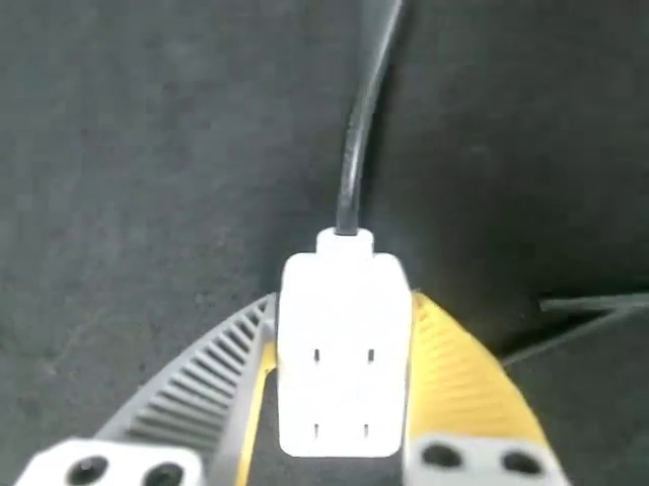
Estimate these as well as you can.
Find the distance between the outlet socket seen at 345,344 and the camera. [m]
0.093 meters
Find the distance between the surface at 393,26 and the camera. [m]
0.083 meters
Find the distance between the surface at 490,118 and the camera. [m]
0.091 meters
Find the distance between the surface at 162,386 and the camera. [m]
0.090 meters
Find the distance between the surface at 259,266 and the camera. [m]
0.104 meters
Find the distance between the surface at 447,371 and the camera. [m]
0.088 meters
